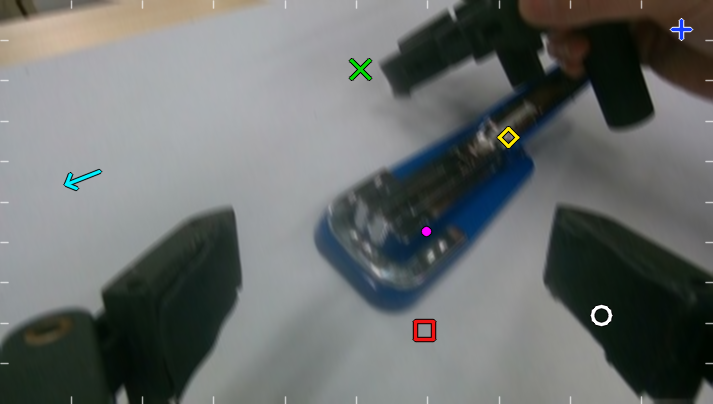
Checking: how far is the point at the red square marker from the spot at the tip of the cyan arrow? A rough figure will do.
Roughly 18 cm.
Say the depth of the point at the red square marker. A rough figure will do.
Roughly 15 cm.
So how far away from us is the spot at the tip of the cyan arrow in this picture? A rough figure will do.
Roughly 17 cm.
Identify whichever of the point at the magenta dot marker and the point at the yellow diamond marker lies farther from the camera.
The point at the yellow diamond marker.
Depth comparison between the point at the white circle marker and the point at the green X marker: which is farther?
The point at the green X marker.
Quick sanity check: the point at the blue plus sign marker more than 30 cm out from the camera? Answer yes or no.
No.
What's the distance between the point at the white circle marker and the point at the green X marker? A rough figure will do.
Roughly 23 cm.
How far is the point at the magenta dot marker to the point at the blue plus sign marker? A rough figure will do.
Roughly 15 cm.
